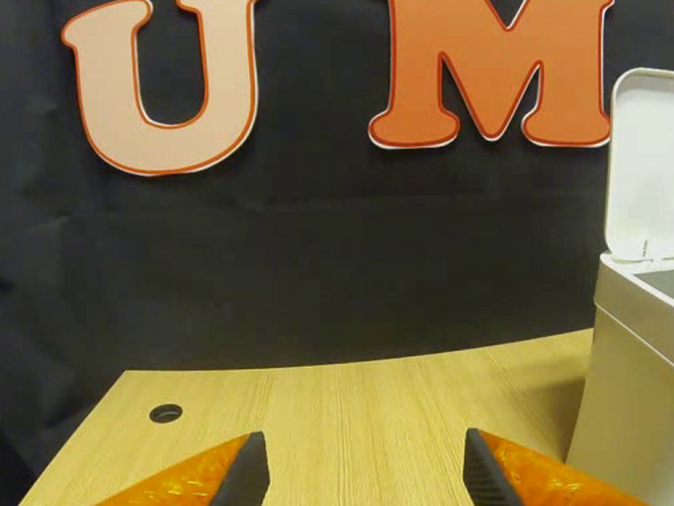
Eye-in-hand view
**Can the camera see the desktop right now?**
yes

